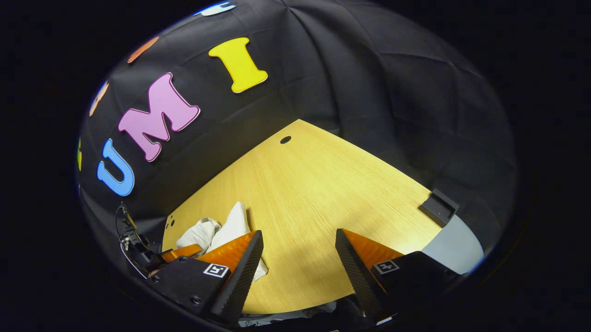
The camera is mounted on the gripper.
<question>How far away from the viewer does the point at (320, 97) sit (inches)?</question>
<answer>23.7 inches</answer>
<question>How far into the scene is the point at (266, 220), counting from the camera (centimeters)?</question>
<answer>35.7 centimeters</answer>
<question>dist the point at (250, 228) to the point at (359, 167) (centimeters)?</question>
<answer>33.7 centimeters</answer>
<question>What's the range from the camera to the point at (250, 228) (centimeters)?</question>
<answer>36.0 centimeters</answer>
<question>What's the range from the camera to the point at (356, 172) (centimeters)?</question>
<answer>33.8 centimeters</answer>
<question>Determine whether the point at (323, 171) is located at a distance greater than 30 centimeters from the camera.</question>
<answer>yes</answer>
